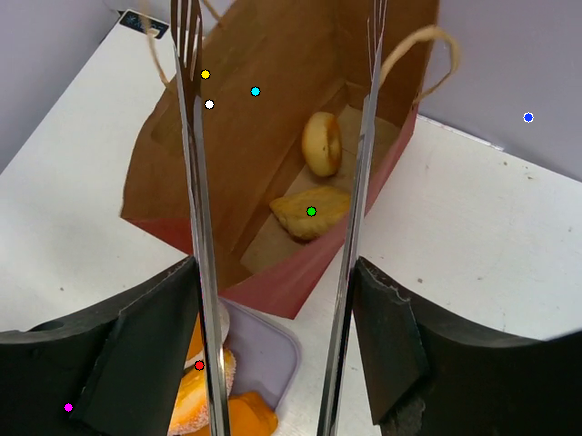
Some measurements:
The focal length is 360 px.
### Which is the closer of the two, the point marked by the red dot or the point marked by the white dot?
The point marked by the white dot.

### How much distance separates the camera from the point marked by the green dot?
46.0 cm.

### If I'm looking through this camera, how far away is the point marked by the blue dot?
43.4 cm.

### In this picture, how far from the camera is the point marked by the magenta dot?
6.4 cm.

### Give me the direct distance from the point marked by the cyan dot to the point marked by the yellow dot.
7.4 cm.

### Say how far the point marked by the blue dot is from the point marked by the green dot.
29.2 cm.

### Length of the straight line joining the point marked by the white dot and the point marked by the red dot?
29.2 cm.

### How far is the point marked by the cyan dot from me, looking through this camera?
35.3 cm.

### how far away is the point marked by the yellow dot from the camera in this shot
28.8 cm.

